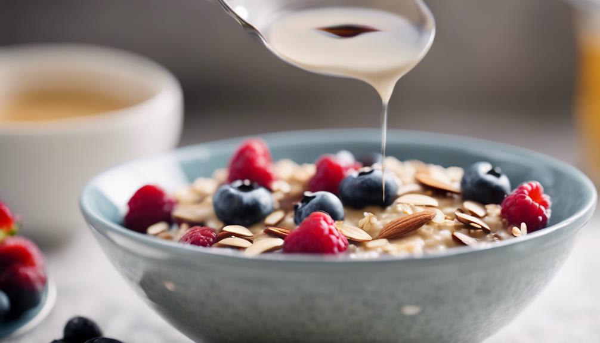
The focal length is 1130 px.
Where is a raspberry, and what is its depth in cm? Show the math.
Position in the image: (316, 236)
Opposite edges: (285, 239), (345, 237)
Apparent size = √((345 - 285)² + (239 - 237)²) = 60 px
Physical size ≈ 1.7 cm
Depth = focal length · physical size / apparent size = 1130 · 1.7 / 60 = 32.0 cm
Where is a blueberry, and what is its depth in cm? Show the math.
Position in the image: (242, 203)
Opposite edges: (212, 204), (272, 202)
Apparent size = √((272 - 212)² + (204 - 202)²) = 60 px
Physical size ≈ 2.0 cm
Depth = focal length · physical size / apparent size = 1130 · 2.0 / 60 = 37.7 cm
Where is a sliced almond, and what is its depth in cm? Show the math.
Position in the image: (406, 224)
Opposite edges: (377, 237), (435, 213)
Apparent size = √((435 - 377)² + (237 - 213)²) = 63 px
Physical size ≈ 1.9 cm
Depth = focal length · physical size / apparent size = 1130 · 1.9 / 63 = 34.1 cm
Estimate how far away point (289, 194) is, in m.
0.40
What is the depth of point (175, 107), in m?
0.51
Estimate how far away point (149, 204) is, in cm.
38.5
